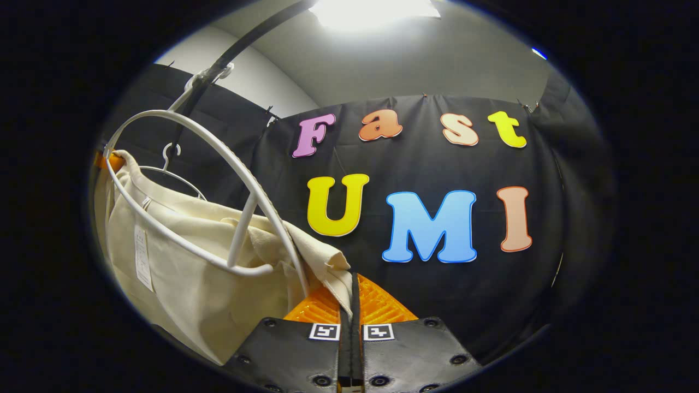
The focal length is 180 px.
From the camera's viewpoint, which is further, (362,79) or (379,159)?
(362,79)

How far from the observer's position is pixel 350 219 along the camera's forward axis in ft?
2.35

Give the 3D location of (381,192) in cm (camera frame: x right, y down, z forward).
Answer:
(12.5, -3.8, 69.3)

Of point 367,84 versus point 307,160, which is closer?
point 307,160

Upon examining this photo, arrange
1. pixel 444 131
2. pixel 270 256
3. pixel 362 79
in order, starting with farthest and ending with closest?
pixel 362 79 > pixel 444 131 > pixel 270 256

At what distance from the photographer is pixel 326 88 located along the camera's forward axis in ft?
6.39

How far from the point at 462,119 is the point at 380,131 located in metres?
0.43

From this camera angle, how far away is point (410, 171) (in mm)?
668

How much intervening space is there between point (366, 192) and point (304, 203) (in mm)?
316

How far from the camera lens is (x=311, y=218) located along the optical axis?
80.3 centimetres

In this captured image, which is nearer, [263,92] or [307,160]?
[307,160]

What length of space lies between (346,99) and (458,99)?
191.4 cm

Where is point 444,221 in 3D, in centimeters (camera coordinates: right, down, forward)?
(33.5, 8.3, 55.7)

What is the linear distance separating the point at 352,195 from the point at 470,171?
508 mm

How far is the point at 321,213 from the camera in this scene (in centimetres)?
78.7

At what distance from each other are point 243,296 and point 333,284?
10.6 centimetres

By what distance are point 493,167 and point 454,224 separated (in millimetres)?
325

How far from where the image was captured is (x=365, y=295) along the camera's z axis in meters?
0.11

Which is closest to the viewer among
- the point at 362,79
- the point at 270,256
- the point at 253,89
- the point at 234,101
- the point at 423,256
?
the point at 270,256

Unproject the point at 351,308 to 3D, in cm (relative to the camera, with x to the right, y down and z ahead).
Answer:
(0.0, 7.8, 9.2)

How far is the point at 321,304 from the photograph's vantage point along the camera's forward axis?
0.309 feet

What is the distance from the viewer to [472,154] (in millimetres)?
574

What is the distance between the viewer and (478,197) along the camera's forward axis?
524mm
